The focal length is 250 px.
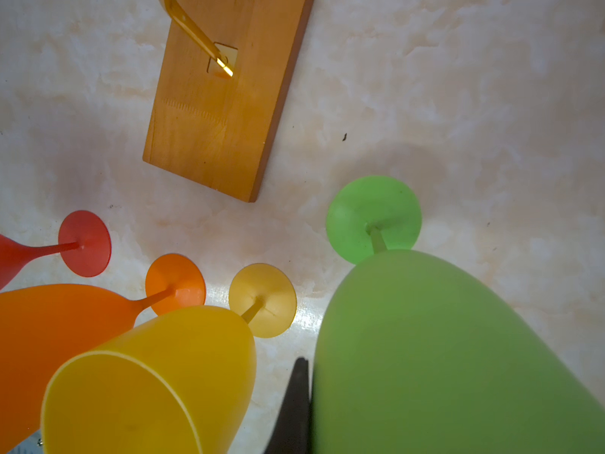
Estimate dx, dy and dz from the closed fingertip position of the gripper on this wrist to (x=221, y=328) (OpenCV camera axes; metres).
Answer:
(-0.048, 0.004, 0.054)

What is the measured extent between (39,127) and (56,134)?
24 millimetres

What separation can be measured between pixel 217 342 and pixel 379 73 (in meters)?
0.235

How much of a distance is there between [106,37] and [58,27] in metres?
0.064

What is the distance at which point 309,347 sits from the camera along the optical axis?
0.262 metres

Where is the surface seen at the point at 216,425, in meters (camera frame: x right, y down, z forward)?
(-0.037, 0.079, 0.109)

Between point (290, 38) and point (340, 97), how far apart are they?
0.062 meters

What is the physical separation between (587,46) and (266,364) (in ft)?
1.260

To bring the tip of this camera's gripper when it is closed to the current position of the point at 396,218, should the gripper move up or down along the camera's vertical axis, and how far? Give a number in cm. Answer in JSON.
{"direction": "up", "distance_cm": 5.7}

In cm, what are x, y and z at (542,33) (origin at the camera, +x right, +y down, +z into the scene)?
(19.1, -14.4, 19.7)

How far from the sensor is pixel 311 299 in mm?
257

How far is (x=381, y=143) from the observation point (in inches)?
9.04

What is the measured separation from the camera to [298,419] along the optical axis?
0.066 meters

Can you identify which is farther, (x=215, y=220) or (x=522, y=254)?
(x=215, y=220)

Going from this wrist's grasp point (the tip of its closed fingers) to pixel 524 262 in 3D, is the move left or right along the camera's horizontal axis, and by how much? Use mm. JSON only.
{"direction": "right", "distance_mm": 191}

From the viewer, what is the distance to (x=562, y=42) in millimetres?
194

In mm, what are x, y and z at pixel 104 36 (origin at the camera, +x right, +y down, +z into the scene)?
(-211, -191, 279)

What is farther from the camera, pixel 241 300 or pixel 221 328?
pixel 241 300

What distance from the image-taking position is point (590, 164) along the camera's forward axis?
0.198 meters

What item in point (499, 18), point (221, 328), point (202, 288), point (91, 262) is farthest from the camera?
point (91, 262)

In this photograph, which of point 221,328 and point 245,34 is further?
point 245,34

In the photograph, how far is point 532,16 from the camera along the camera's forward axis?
0.197 m

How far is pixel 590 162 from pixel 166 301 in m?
0.415

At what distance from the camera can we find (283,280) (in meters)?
0.259

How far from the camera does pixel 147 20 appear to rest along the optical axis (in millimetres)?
267

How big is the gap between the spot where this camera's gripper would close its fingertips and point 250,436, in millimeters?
264

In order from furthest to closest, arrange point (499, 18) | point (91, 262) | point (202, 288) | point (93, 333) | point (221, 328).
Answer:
point (91, 262) > point (202, 288) > point (499, 18) > point (93, 333) > point (221, 328)
